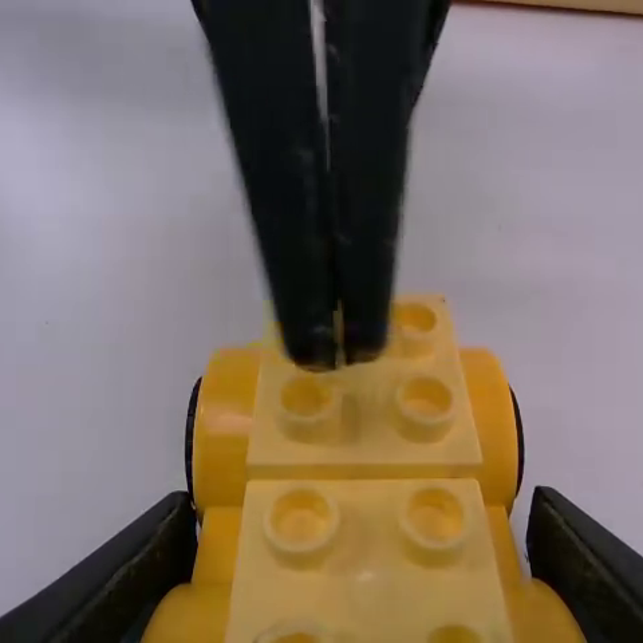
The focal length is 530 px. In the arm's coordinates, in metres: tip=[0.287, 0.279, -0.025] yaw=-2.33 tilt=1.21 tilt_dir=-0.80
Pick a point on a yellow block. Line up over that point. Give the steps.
Yellow block: at (366, 457)
Spot straight below the gripper: (364, 520)
Offset right in the image: about -0.002 m
Offset up in the image: about -0.002 m
Image right, in the arm's axes = (cos(yaw), sin(yaw)) = (cos(-2.33), sin(-2.33)) = (-0.688, -0.725)
Image up, in the arm's axes = (-sin(yaw), cos(yaw)) = (0.725, -0.688)
Move = offset right * image right + offset up * image up = -0.002 * (-0.688, -0.725) + (-0.002) * (0.725, -0.688) = (0.000, 0.003) m
Goal = tip + move = (0.287, 0.279) + (0.000, 0.003) = (0.287, 0.282) m
Length of the move = sqrt(0.000^2 + 0.003^2) = 0.003 m
Lined up before the move (within 0.02 m)? 0.003 < 0.02, so yes
